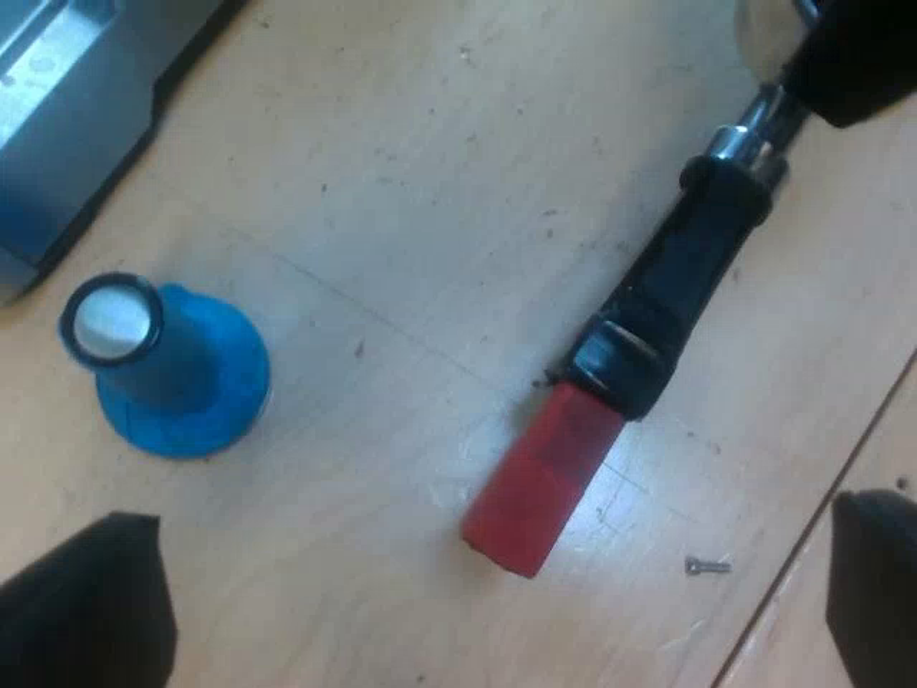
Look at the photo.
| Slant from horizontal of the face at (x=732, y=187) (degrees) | 25 |
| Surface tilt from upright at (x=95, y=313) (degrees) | 90 |
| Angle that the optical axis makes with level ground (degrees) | 77 |
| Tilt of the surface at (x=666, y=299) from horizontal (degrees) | 2 |
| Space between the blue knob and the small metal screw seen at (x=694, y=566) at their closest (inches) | 5.4 |
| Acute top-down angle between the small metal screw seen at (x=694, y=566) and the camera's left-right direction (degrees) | 0 |
